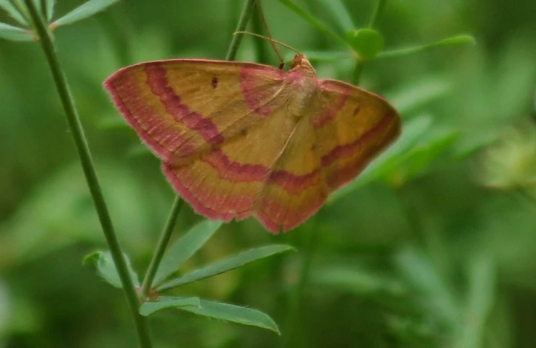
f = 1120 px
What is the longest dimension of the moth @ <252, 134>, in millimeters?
24 mm
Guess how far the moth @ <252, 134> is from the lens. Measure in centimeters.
9.8 cm
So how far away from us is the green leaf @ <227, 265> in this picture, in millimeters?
89 mm
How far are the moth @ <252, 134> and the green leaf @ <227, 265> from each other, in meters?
0.014 m
